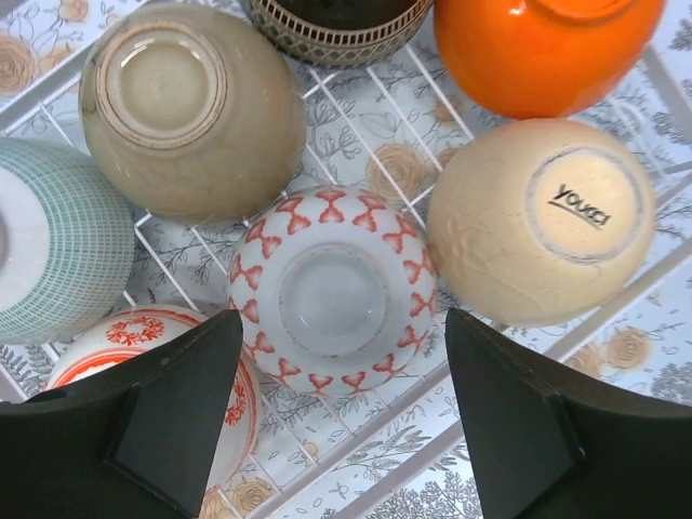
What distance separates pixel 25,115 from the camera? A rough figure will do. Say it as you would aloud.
twenty-seven centimetres
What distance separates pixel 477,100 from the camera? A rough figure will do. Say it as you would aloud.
twenty-three centimetres
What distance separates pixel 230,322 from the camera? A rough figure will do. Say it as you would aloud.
fourteen centimetres
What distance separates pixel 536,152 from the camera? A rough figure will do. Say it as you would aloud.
eighteen centimetres
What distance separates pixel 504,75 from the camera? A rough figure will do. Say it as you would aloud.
twenty-one centimetres
